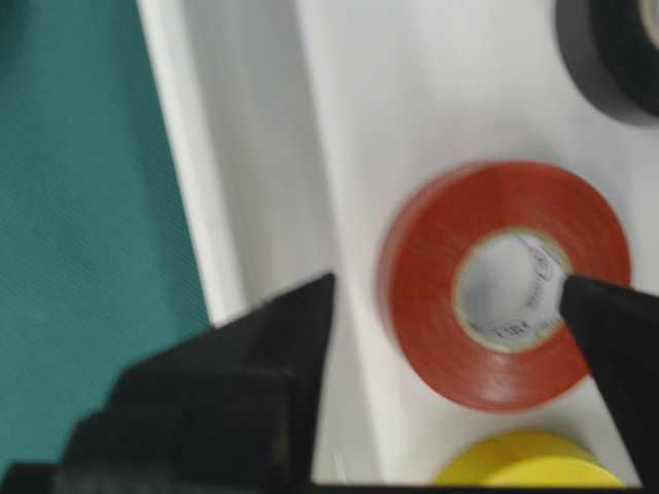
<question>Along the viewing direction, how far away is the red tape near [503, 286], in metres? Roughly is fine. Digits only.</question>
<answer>0.20</answer>
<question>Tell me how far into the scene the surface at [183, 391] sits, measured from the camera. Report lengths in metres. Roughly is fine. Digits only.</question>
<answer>0.08</answer>
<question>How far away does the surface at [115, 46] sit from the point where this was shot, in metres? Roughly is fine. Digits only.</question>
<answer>0.18</answer>
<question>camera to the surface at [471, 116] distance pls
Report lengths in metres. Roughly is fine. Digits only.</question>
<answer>0.20</answer>
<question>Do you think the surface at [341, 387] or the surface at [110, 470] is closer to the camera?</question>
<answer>surface at [110, 470]</answer>
